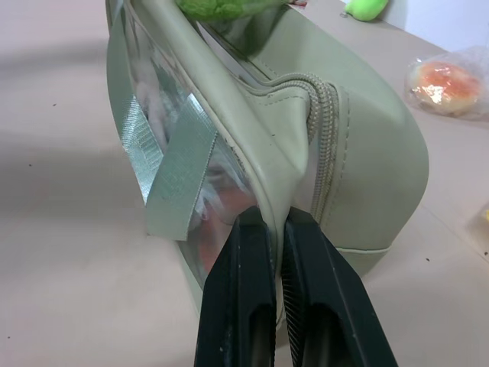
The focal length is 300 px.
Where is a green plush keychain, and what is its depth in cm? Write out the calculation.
Position in the image: (364, 11)
Opposite edges: (345, 10), (381, 10)
Apparent span = 381 - 345 = 36 px
True span ~ 7.6 cm
Depth = focal length * true span / apparent span = 300 * 7.6 / 36 = 63.3 cm
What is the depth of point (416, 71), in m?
0.436
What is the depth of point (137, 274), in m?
0.205
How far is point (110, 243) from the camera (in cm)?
21.8
